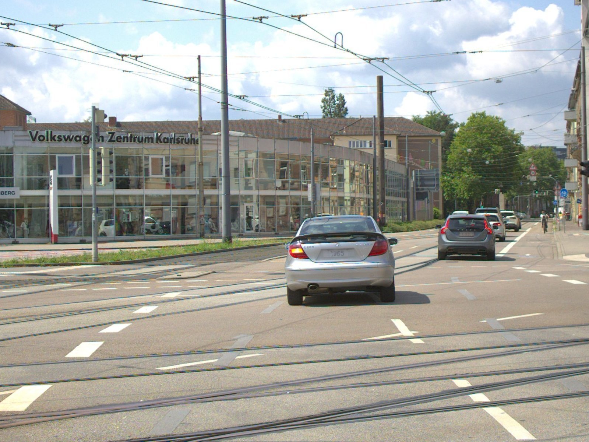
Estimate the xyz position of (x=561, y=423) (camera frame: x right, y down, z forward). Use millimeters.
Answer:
(1790, 1348, 8510)

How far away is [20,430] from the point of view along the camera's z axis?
8.55 m

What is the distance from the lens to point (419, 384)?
1067 cm

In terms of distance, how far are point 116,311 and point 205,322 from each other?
2.93 m

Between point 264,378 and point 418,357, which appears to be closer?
point 264,378

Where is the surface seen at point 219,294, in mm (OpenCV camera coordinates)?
(-1366, 1327, 22923)

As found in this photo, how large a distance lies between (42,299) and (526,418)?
14566 millimetres

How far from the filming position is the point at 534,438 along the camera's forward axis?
7.97m

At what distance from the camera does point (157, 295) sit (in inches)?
891

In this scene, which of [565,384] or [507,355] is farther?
[507,355]

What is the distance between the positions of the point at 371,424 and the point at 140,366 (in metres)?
3.95

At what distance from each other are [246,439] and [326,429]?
68 centimetres

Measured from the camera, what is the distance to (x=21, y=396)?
33.0 ft

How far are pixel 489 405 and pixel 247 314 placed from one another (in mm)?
8499

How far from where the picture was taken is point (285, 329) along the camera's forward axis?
15547mm

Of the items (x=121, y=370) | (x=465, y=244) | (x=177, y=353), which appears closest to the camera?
(x=121, y=370)

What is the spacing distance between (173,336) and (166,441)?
6612 mm

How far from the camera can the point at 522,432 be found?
26.9ft

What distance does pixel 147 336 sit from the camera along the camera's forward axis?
14.7 m

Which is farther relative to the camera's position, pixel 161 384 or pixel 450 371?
pixel 450 371

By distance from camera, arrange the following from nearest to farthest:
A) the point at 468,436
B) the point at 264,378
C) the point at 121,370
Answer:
the point at 468,436
the point at 264,378
the point at 121,370

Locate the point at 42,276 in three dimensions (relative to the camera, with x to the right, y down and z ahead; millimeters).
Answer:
(-6034, 1316, 30131)

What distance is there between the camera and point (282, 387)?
34.5ft
